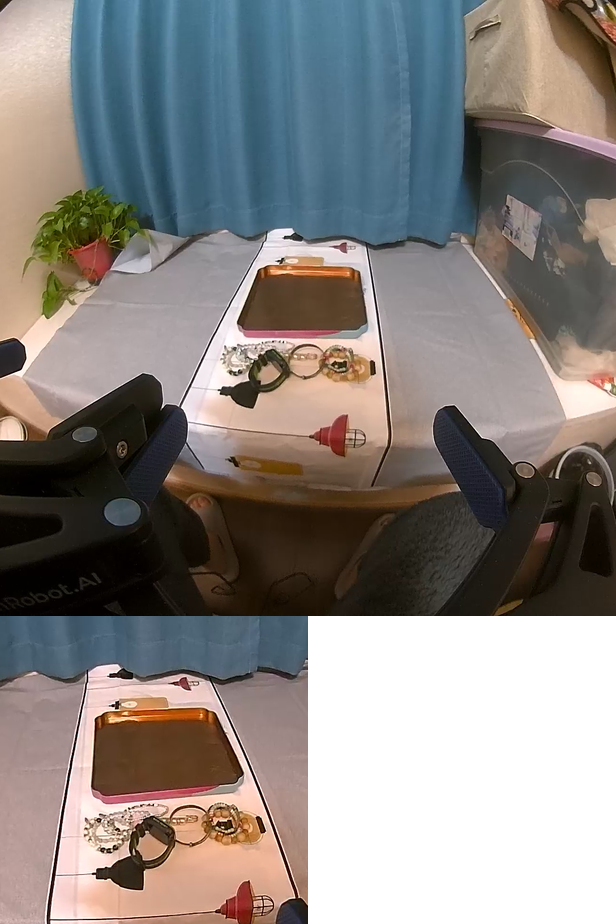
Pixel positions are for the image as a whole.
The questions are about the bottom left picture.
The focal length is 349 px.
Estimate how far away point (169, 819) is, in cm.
52.1
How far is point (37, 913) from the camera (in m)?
0.42
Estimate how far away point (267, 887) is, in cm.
42.5
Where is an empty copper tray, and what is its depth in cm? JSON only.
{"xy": [102, 765], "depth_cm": 63.1}
